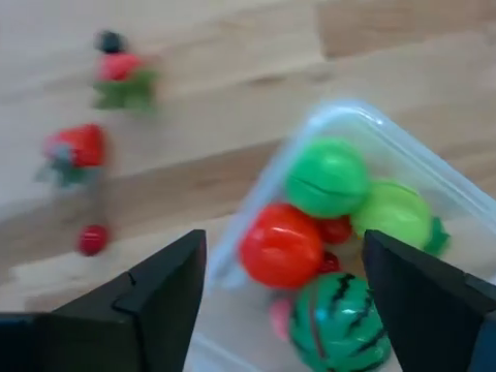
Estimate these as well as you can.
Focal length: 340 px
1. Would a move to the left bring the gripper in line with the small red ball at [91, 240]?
yes
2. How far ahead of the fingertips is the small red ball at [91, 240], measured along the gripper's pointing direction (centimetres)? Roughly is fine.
It's 10 centimeters.
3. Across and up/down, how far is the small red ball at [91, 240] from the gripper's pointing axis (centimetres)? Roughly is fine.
The gripper should go 12 centimeters to the left and 5 centimeters down.
